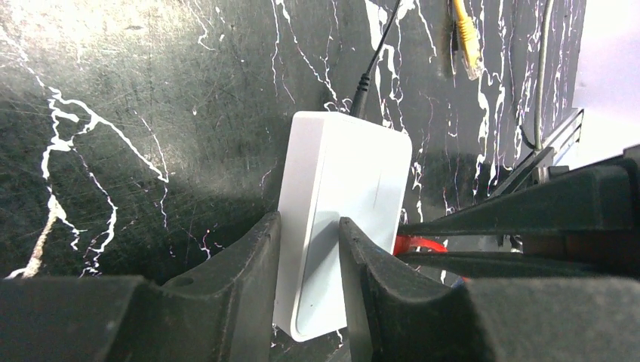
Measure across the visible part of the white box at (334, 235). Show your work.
True size ~ 10.1 cm
Opposite edges: (319, 334), (354, 118)
Size in pixels = sqrt((354 - 319)**2 + (334 - 118)**2) = 219 px
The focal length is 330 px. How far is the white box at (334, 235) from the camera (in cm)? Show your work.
Depth = focal length * true size / size in pixels = 330 * 10.1 / 219 = 15.2 cm
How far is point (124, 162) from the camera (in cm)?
10.5
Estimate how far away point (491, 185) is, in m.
0.346
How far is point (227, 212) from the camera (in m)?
0.134
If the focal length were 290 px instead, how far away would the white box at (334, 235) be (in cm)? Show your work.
Depth = focal length * true size / size in pixels = 290 * 10.1 / 219 = 13.4 cm
